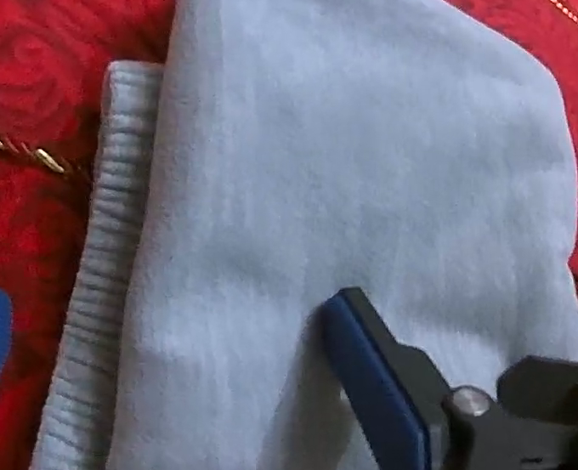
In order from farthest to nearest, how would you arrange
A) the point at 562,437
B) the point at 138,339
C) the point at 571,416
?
the point at 571,416
the point at 138,339
the point at 562,437

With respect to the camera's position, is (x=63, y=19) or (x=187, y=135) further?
(x=63, y=19)

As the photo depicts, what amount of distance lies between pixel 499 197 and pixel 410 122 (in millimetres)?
35

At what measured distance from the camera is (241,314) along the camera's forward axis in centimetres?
11.0

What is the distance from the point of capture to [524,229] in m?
0.14

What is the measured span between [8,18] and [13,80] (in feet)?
0.07

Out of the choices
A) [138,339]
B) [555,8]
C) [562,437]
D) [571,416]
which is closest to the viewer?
[562,437]

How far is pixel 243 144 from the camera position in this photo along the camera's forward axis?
0.12 m

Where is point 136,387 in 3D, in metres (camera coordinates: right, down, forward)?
(-0.029, 0.032, 0.099)

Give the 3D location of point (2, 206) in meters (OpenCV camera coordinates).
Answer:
(-0.073, -0.006, 0.118)

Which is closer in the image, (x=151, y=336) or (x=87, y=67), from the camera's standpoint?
(x=151, y=336)

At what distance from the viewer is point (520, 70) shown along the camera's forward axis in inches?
6.20

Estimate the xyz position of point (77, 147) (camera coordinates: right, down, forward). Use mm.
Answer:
(-55, -23, 127)

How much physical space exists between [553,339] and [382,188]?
68 millimetres

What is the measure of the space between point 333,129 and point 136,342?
0.07 metres

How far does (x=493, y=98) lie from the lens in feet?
0.49

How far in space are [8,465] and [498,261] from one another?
0.464 feet

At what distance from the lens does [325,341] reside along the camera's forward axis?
0.384ft

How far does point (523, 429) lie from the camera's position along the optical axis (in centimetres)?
8.2

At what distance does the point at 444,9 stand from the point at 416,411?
0.400 feet

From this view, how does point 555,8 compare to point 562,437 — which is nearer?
point 562,437

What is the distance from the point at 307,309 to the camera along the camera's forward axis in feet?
0.39

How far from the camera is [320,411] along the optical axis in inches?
4.47
